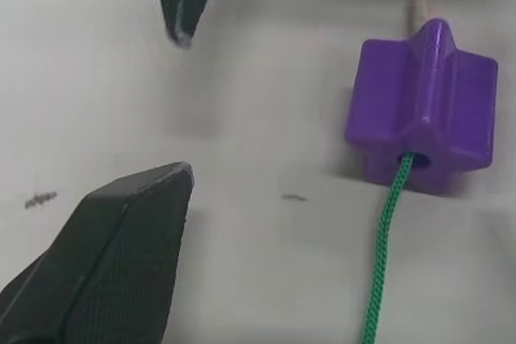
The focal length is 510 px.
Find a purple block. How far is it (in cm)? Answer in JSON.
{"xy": [422, 104], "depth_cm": 10.5}
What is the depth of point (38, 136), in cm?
13.3
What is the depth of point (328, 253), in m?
0.116
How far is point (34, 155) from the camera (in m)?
0.130
